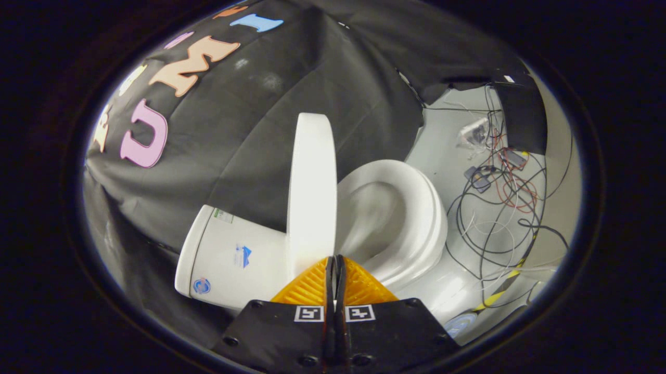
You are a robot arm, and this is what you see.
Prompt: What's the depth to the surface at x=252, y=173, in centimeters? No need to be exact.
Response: 62 cm or so.

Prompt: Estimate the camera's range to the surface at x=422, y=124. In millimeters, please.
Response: The depth is 892 mm.

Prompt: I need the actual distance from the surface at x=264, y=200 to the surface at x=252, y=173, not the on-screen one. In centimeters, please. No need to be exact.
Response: The distance is about 14 cm.

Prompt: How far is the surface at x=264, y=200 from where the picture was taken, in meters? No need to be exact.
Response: I'd say 0.68 m.

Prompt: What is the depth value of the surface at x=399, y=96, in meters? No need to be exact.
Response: Maybe 0.75 m.

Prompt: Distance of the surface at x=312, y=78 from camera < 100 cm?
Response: yes

